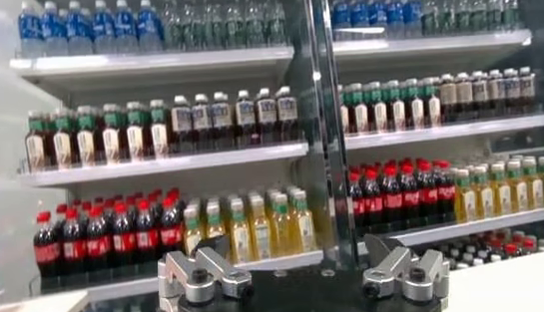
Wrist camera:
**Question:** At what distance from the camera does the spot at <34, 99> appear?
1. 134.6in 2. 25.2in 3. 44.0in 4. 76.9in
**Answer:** 3

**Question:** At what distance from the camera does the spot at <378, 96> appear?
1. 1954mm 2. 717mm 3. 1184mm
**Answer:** 3

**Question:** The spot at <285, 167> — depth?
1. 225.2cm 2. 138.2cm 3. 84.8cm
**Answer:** 2

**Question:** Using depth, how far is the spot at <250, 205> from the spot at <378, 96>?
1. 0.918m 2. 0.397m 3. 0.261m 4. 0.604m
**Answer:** 4

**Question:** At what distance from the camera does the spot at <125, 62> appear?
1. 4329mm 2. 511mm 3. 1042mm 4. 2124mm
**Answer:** 3

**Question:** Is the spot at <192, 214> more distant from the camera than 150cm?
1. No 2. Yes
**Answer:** 1

